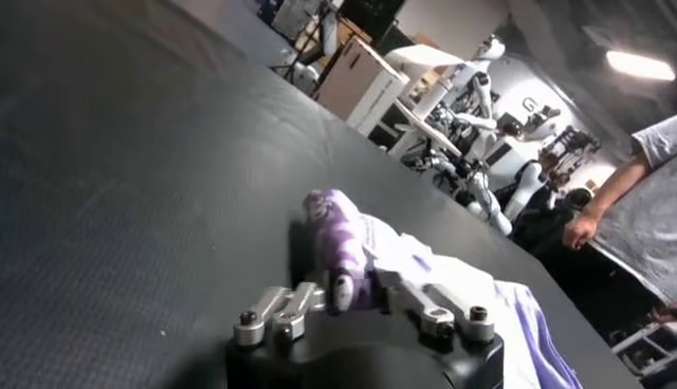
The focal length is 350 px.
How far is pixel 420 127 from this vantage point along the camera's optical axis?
153.3 centimetres

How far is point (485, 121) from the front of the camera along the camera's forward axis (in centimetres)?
277.0

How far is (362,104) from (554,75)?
6288 millimetres

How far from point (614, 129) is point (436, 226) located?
6951mm

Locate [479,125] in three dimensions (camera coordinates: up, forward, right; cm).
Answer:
(56.5, 276.6, 112.5)

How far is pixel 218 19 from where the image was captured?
4.072 meters

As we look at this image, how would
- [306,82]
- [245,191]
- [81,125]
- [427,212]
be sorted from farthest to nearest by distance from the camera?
1. [306,82]
2. [427,212]
3. [245,191]
4. [81,125]

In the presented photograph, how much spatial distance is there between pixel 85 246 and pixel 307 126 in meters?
0.348

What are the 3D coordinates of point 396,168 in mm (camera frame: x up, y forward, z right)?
(48, 612, 101)

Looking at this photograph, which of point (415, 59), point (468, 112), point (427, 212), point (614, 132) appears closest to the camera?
point (427, 212)

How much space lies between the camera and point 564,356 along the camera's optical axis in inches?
17.92

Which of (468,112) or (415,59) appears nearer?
(415,59)

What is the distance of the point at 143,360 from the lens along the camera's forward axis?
13.6cm

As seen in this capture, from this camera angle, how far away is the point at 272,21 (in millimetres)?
6064

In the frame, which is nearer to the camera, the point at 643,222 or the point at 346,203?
the point at 346,203

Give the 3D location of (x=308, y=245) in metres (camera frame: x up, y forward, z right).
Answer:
(-0.039, 0.271, -0.024)

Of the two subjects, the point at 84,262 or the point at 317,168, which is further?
the point at 317,168

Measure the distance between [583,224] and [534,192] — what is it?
0.901m

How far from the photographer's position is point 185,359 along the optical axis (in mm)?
147

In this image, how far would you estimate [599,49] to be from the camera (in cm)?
568.9

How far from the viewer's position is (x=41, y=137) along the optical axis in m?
0.187

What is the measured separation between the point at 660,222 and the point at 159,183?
1477 millimetres

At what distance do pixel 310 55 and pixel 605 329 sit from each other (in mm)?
3385
